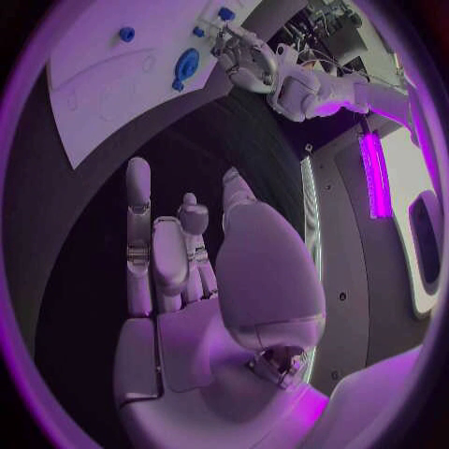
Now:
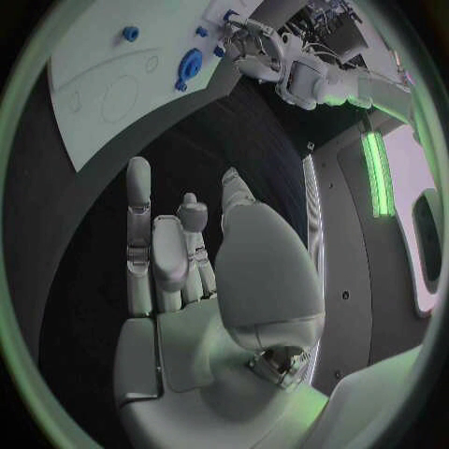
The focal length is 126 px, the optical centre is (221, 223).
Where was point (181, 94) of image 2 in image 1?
[178, 93]
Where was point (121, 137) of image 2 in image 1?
[118, 136]
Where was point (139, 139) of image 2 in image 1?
[137, 138]
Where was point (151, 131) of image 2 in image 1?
[148, 130]
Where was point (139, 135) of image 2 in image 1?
[137, 133]
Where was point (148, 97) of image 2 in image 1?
[145, 96]
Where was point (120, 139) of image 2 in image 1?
[117, 138]
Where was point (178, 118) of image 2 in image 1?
[175, 117]
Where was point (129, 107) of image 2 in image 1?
[126, 105]
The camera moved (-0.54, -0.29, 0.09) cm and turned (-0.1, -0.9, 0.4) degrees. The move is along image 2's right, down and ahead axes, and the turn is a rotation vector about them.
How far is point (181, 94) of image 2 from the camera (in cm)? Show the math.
Match in image 1: (178, 93)
Lens distortion: too large to triangulate
Depth ≈ 23.8 cm
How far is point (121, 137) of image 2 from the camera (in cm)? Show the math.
Match in image 1: (118, 136)
Lens distortion: too large to triangulate
Depth ≈ 17.2 cm
